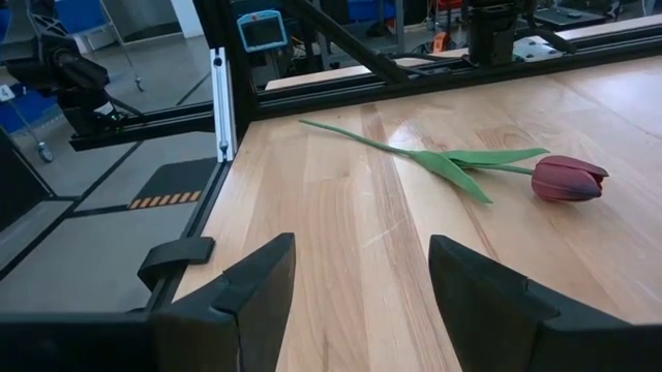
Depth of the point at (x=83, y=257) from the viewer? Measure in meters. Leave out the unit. 1.583
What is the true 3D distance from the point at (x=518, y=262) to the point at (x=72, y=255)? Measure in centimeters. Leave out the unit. 198.9
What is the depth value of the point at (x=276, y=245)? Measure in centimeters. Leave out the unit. 9.3
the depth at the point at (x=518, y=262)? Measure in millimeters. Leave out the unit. 218
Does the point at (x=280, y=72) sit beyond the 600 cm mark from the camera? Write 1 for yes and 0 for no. 0
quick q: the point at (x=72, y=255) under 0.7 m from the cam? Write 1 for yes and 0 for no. 0
